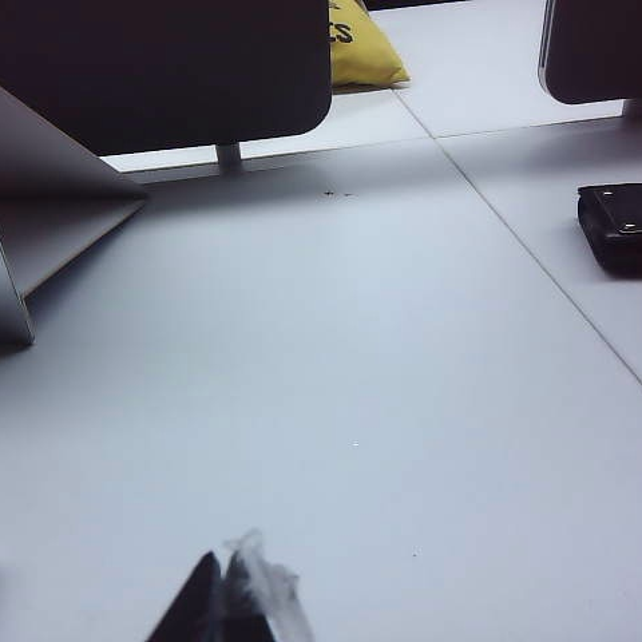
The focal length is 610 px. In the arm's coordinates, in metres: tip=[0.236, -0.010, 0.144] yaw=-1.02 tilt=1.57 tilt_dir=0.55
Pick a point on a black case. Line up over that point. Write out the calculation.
Black case: pixel (641, 226)
Going straight down, the gripper lands: below the picture
Offset right in the picture: about 0.220 m
Offset up in the picture: about 0.297 m
Picture right, in the arm's axes = (cos(yaw), sin(yaw)) = (cos(-1.02), sin(-1.02)) = (0.523, -0.852)
Picture up, in the arm's axes = (-sin(yaw), cos(yaw)) = (0.852, 0.523)
Move = offset right * picture right + offset up * picture up = 0.220 * (0.523, -0.852) + 0.297 * (0.852, 0.523) = (0.368, -0.032) m
New position = tip + move = (0.236, -0.010) + (0.368, -0.032) = (0.604, -0.042) m
Distance to move = sqrt(0.368^2 + (-0.032)^2) = 0.369 m
Already lined up (within 0.02 m)? 0.369 >= 0.02, so no
